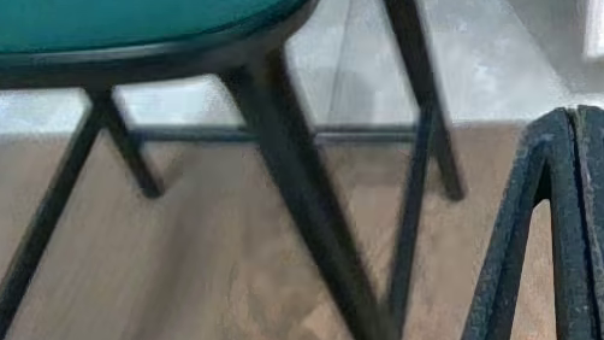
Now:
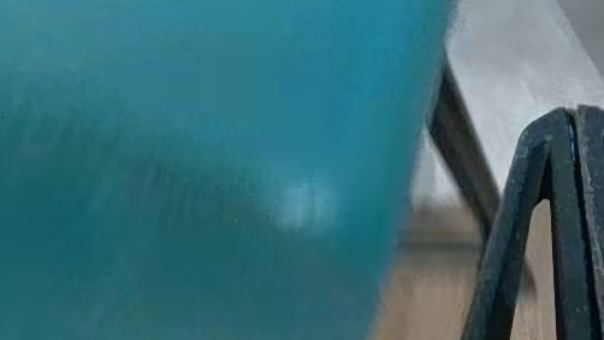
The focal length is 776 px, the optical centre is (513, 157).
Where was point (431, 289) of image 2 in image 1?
[366, 193]
